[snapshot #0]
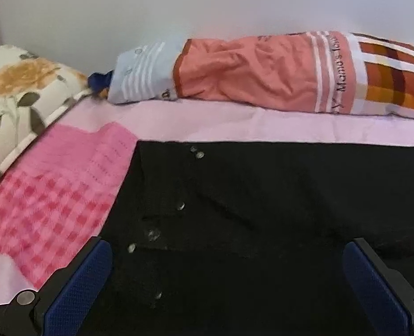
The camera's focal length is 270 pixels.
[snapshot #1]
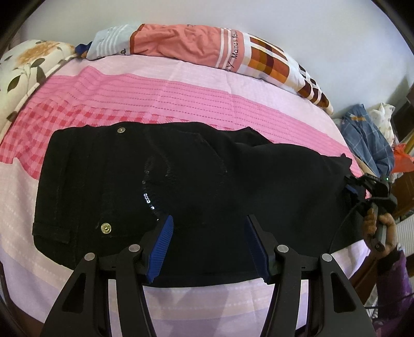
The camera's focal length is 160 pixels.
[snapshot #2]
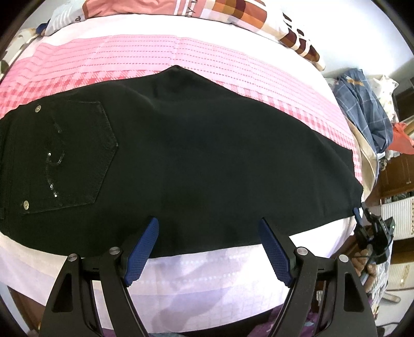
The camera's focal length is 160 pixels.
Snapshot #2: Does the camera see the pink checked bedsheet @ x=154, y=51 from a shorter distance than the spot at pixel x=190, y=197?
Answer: No.
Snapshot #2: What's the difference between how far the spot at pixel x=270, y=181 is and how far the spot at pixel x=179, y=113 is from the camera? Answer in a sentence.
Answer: The spot at pixel x=270, y=181 is 1.2 in farther back.
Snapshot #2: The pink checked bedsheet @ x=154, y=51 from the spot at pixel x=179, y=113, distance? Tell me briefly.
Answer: Estimated: 6.4 in.
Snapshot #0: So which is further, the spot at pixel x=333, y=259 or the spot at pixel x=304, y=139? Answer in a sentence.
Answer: The spot at pixel x=304, y=139 is further away.
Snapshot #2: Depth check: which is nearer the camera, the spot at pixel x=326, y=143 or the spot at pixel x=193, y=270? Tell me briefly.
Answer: The spot at pixel x=193, y=270, by the look of it.
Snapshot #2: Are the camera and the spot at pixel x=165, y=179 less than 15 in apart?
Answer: Yes.
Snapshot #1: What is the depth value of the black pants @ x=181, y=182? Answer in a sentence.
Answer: The black pants @ x=181, y=182 sit about 6.6 in away.
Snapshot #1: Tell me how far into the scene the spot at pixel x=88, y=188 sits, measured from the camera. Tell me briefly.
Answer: Somewhere near 5.2 in.
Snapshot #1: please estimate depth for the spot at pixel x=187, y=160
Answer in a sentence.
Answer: The camera is 7.1 in from the spot at pixel x=187, y=160.
